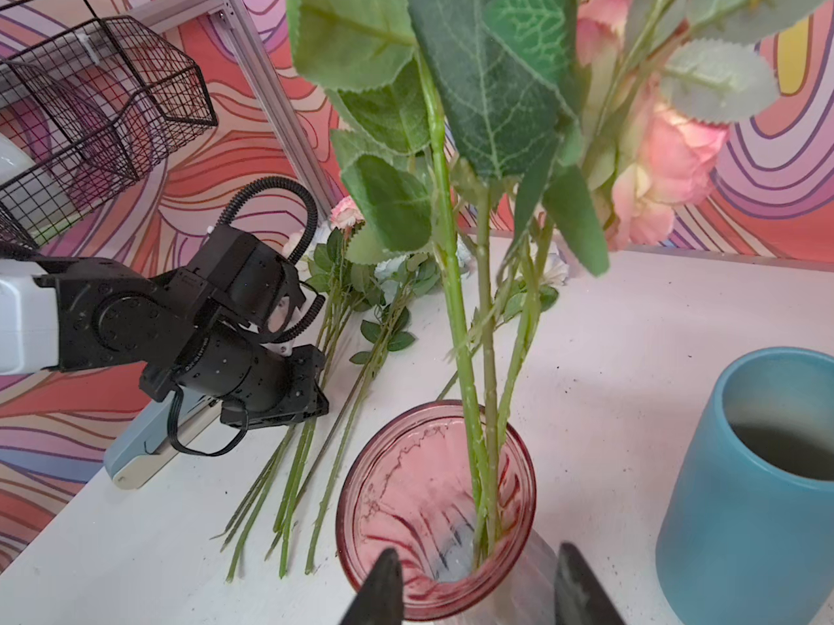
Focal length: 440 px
Q: Sweeping a sheet leftward across the whole view, which ends up covered first: the teal cup or the vase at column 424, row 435?
A: The teal cup
Q: Answer false or true: in the wrist camera view, the gripper is to the left of the teal cup.
A: True
